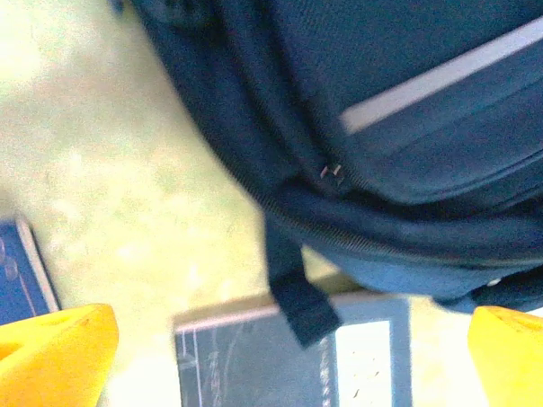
The navy book at (225, 362) is out of line with the gripper, and to fix that it must be moved in the image to the right.
The navy book at (225, 362) reaches the dangling strap at (301, 304) after moving, by the camera's directions, 4.0 centimeters to the right, 3.0 centimeters up and 0.3 centimeters forward.
